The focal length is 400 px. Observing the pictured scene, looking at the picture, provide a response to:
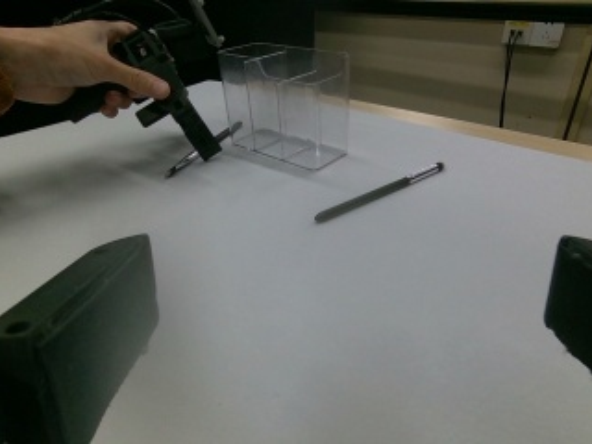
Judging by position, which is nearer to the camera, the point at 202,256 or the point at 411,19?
the point at 202,256

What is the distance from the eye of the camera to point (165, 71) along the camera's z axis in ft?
1.212

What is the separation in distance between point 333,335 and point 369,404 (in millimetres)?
44

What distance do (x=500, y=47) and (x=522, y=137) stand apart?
1028 mm

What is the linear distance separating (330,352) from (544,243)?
18.0 centimetres

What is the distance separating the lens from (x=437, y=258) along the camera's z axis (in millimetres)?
271

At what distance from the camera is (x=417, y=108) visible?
158.3cm

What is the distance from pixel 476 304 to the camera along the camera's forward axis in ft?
0.764

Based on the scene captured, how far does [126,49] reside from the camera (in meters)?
0.362

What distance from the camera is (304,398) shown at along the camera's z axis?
191 mm

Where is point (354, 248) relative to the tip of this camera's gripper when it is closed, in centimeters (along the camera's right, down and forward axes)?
(2.8, 1.3, 17.5)

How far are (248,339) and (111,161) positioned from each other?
30.6cm

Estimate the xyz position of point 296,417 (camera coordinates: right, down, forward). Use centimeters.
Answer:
(0.1, 8.9, 18.4)

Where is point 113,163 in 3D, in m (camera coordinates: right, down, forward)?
(-0.194, -0.062, 0.438)

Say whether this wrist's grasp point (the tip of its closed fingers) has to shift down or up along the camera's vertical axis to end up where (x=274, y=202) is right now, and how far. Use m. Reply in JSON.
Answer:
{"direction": "up", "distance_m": 0.023}

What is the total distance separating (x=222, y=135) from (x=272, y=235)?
0.677ft

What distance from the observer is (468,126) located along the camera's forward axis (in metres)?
0.533

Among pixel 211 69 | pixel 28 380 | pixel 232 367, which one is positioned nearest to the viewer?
pixel 28 380

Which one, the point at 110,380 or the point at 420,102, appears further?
the point at 420,102

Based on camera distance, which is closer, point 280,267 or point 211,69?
point 280,267

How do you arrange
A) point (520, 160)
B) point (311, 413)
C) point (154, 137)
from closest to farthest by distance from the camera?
point (311, 413)
point (520, 160)
point (154, 137)

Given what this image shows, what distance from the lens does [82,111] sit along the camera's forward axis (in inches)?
15.49

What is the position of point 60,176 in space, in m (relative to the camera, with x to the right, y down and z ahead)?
(-0.238, -0.046, 0.416)

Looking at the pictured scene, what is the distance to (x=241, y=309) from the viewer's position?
0.798 ft

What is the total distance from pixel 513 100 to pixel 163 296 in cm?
146.7

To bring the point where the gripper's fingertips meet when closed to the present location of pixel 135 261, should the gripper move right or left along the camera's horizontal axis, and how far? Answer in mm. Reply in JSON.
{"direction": "left", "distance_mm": 44}

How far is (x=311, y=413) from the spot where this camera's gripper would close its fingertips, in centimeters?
10.9
